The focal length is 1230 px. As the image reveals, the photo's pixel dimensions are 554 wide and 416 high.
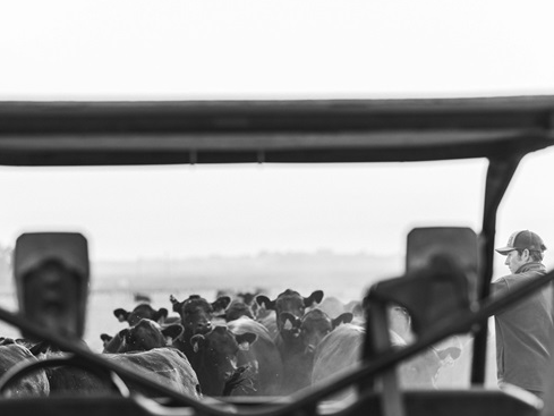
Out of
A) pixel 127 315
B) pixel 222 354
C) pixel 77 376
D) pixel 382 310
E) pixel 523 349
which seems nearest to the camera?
pixel 382 310

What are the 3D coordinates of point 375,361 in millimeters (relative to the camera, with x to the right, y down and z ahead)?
(259, 402, 3256)

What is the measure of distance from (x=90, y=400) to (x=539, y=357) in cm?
434

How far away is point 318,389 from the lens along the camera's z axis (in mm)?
3204

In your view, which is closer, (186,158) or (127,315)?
(186,158)

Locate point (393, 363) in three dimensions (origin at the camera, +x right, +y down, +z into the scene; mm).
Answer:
(308, 410, 3272)

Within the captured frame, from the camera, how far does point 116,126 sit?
135 inches

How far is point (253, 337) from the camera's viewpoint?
14.8 meters

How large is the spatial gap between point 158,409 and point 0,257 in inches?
2882

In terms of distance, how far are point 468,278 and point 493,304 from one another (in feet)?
0.61

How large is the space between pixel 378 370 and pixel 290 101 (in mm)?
762

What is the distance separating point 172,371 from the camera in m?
11.9

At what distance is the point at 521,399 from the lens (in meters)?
3.81

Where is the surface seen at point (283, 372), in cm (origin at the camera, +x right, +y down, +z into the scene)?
(9, 223, 1678)

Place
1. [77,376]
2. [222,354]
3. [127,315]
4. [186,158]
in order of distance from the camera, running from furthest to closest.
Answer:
1. [127,315]
2. [222,354]
3. [77,376]
4. [186,158]

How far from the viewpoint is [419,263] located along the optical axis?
149 inches

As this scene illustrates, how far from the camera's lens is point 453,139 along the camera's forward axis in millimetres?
3931

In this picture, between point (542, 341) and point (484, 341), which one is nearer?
point (484, 341)

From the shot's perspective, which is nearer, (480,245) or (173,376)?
(480,245)

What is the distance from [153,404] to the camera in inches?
147

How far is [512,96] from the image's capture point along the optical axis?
347 cm

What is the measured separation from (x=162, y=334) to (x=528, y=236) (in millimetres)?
7476

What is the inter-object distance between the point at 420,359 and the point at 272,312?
991 cm
